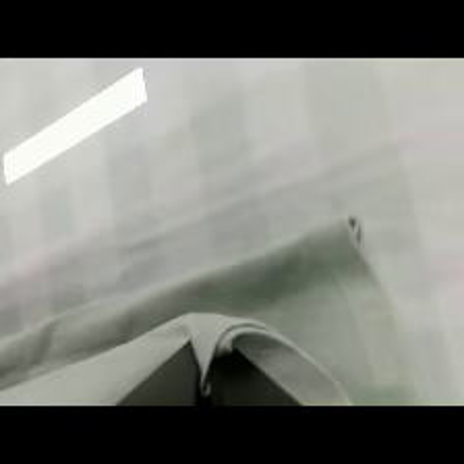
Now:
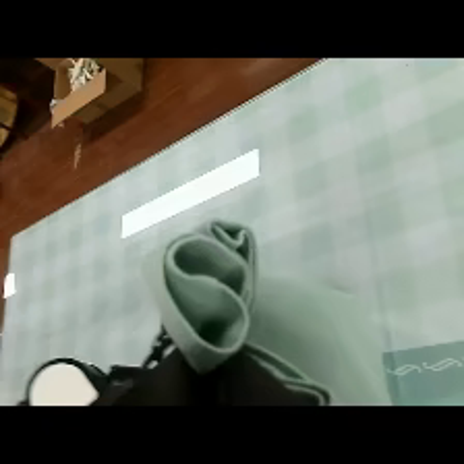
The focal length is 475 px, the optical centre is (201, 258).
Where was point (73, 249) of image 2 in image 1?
out of view
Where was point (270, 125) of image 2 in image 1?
[12, 128]
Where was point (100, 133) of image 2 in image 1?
out of view
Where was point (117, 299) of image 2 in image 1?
out of view
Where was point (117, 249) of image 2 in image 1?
out of view
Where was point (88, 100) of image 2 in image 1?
out of view
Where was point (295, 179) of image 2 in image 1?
[44, 218]
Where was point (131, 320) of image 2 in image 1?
out of view
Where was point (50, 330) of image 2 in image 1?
out of view
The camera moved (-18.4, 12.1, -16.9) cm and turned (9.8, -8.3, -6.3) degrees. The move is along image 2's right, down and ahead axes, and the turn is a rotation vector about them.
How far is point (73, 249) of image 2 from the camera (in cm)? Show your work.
Match in image 1: out of view, so can't triangulate
Estimated depth ≈ 85.5 cm
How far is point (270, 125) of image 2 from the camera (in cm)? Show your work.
Match in image 1: (12, 128)
Lens distortion: small
With the camera's turn undone = (12, 128) rotated by (-9.8, 8.3, 6.3) degrees = (102, 201)
Disparity in x = 102 - 270 = -168 px
Pixels from centre = 102 - 201 = -99 px
Depth = (focal length × move right - pixels from centre × move ahead) / disparity = (475 × (-18.4) - (-99) × (-16.9)) / (-168) = (-8740 - 1673.1) / (-168) = -10413.1 / (-168) = 62.0 cm
